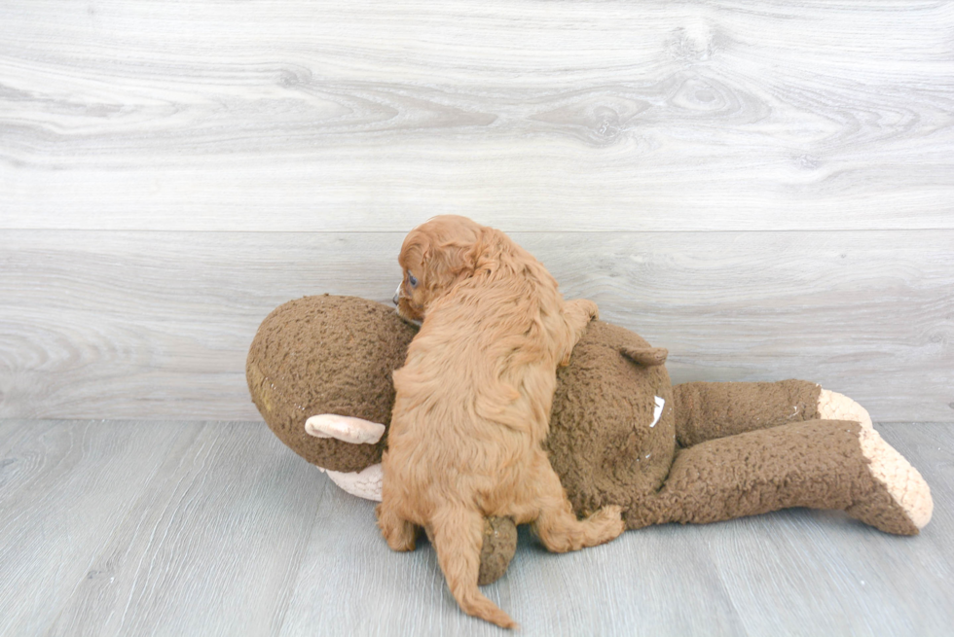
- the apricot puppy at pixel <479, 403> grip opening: 11.7 centimeters
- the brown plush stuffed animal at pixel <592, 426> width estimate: 22.8 centimeters
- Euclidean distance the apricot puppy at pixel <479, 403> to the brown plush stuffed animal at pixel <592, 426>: 11.5 centimeters
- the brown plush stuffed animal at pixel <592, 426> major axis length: 56.9 centimeters
